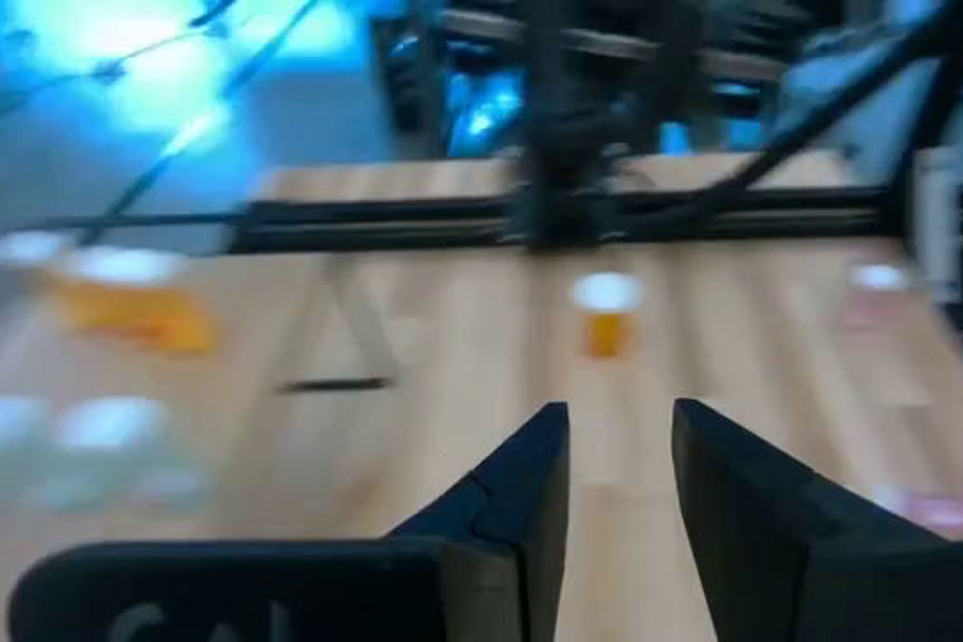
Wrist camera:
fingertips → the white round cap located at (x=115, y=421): 23 centimetres
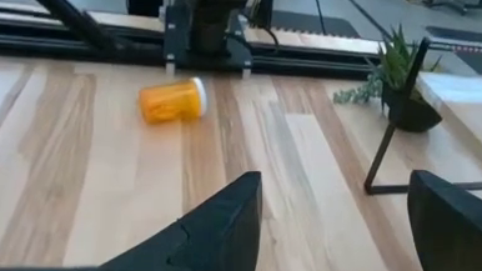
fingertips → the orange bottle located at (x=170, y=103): 39 centimetres
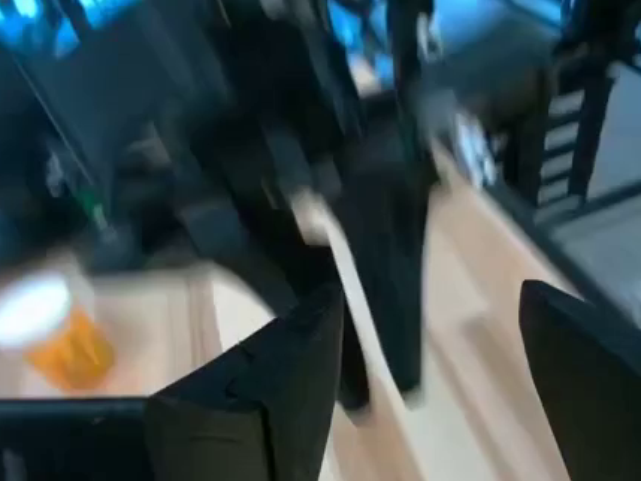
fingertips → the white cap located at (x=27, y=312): 29 centimetres
